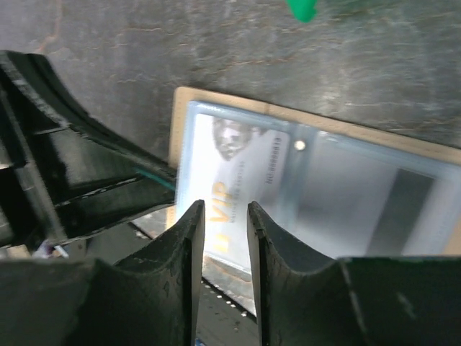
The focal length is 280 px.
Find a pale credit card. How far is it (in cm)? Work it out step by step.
Location: (238, 160)
Edge pixels: (188, 184), (276, 203)
Apparent span = √((276 - 188)² + (203 - 184)²) = 90 px
Actual span ≈ 5.4 cm
Distance = focal length · actual span / apparent span = 280 · 5.4 / 90 = 16.8 cm
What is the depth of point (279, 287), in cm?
5.7
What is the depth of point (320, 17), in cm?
12.6
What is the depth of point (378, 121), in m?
0.121
